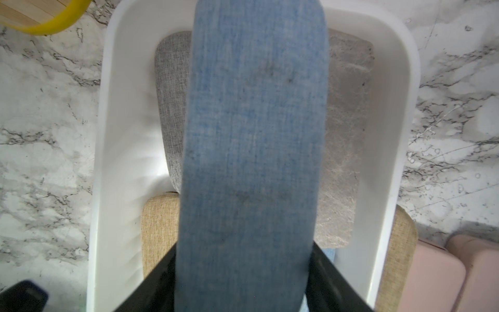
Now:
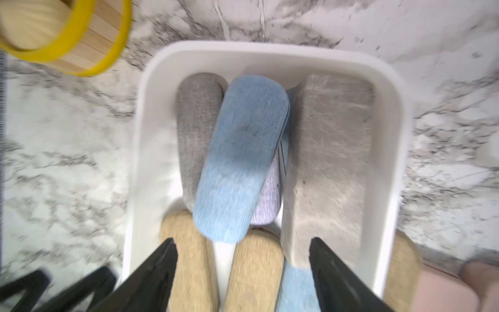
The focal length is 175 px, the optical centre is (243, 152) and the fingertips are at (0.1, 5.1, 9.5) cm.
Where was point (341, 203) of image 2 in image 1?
[337, 174]
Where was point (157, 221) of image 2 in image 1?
[132, 205]
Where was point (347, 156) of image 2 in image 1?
[343, 122]
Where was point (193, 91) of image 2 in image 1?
[174, 51]
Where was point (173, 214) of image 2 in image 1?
[158, 195]
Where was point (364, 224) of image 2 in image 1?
[361, 196]
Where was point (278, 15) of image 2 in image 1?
out of view
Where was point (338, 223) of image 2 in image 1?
[332, 196]
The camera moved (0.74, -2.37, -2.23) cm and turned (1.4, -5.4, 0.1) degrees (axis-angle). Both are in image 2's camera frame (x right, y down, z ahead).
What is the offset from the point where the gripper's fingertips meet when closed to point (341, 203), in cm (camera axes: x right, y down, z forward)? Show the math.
Same point in image 1: (337, 174)
Lens distortion: small
Without the rotation = (337, 174) rotated by (-1.4, 5.4, -0.1) degrees = (360, 180)
Disparity in y = 180 - 203 = -23 px
Pixels from centre = 180 - 152 = 28 px
Depth = (focal length * move down - pixels from centre * move ahead) / disparity = (175 * (-2.37) - 28 * (-2.23)) / (-23) = (-414.75 - (-62.44)) / (-23) = -352.31 / (-23) = 15.3 cm
Right of the camera: about 8.6 cm
Down from the camera: about 4.2 cm
From the fingertips = (right, down, depth) - fingertips = (8.6, 4.2, 15.3) - (0.1, 5.1, 9.5) = (8.5, -0.9, 5.8) cm
Between the fingers? no
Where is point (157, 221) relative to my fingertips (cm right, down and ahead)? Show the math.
Same point in image 1: (132, 205)
Lens distortion: small
Without the rotation = (132, 205) rotated by (-1.4, 5.4, -0.1) degrees = (153, 207)
Disparity in y = 207 - 221 = -14 px
Pixels from centre = 207 - 152 = 55 px
Depth = (focal length * move down - pixels from centre * move ahead) / disparity = (175 * (-2.37) - 55 * (-2.23)) / (-14) = (-414.75 - (-122.65)) / (-14) = -292.1 / (-14) = 20.9 cm
Right of the camera: about -10.4 cm
Down from the camera: about 7.7 cm
From the fingertips = (right, down, depth) - fingertips = (-10.4, 7.7, 20.9) - (0.1, 5.1, 9.5) = (-10.5, 2.6, 11.4) cm
Between the fingers? no
